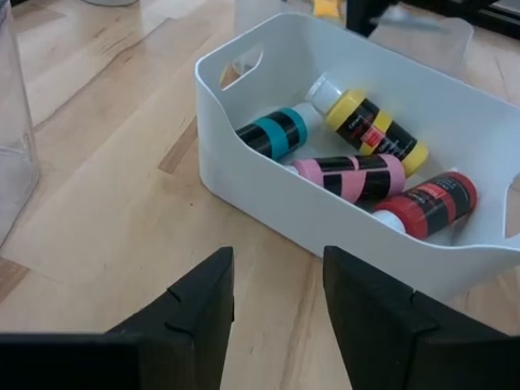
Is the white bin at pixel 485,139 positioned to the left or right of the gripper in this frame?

right

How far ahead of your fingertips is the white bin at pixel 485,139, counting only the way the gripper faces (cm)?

14.4 centimetres

